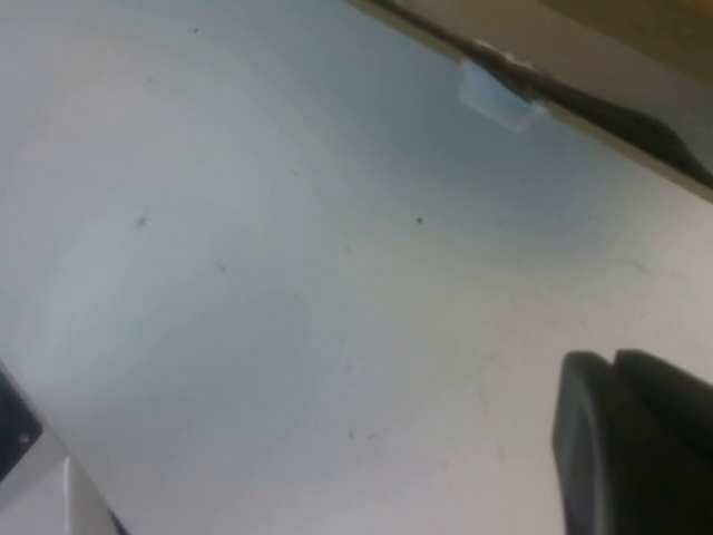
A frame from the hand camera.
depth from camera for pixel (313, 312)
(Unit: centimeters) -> ~40.3 centimeters
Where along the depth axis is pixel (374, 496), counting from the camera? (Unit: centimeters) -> ~35.3 centimeters
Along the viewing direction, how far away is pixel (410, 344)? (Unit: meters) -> ~0.376 meters
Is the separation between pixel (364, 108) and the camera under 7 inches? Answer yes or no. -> no
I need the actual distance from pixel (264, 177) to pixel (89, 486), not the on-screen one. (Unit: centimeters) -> ~22.2 centimeters
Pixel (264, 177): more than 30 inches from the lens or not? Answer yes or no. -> no
